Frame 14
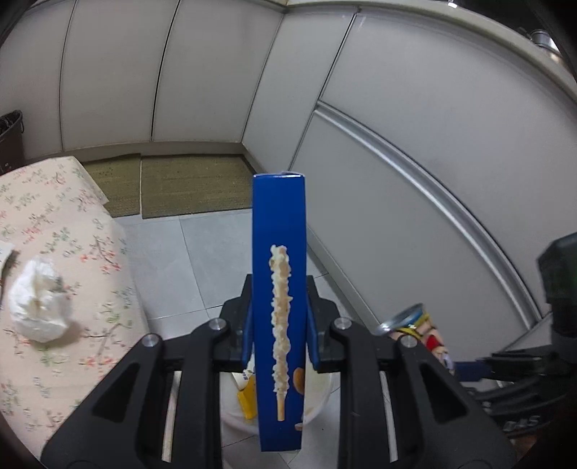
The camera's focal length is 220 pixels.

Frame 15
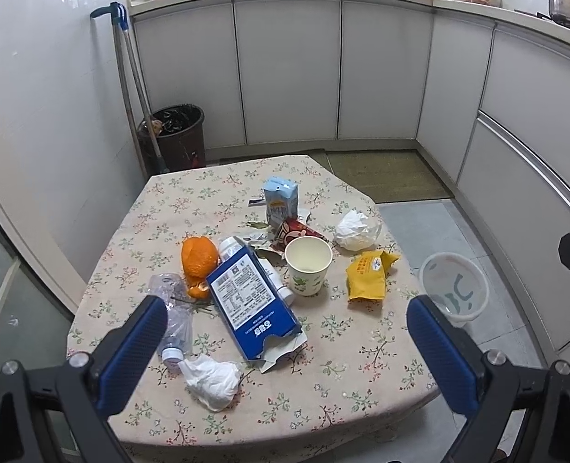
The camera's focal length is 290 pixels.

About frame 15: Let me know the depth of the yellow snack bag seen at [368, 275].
43.8 cm.

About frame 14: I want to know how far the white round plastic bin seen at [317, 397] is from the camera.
23.3 cm.

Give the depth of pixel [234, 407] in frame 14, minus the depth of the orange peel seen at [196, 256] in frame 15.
-27.1 cm.

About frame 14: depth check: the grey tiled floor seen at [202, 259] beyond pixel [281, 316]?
Yes.

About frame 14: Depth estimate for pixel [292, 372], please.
8.4 cm.

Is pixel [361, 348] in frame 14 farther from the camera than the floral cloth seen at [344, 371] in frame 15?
No.

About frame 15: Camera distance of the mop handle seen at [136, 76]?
73.7 cm.

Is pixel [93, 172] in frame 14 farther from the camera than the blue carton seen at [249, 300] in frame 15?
Yes.

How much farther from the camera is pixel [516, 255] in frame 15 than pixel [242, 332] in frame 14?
56.3 cm.

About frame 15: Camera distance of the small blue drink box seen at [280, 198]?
46.6 cm.

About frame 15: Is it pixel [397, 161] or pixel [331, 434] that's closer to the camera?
Pixel [331, 434].

